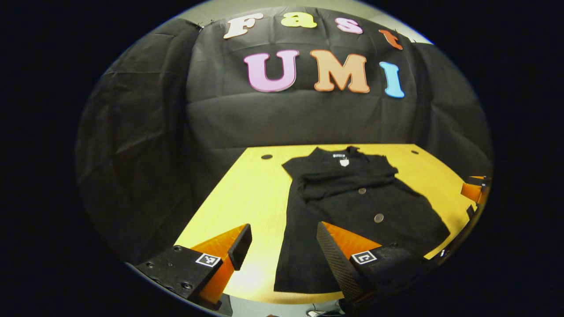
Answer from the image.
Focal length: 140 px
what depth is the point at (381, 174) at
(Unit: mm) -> I'd estimate 345 millimetres.
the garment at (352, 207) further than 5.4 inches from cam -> Yes.
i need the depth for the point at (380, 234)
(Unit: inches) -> Looks like 7.3 inches.
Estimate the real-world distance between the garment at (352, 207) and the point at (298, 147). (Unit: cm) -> They're about 49.6 centimetres apart.
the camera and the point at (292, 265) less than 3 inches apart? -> No.
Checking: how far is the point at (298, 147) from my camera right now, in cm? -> The depth is 72.4 centimetres.
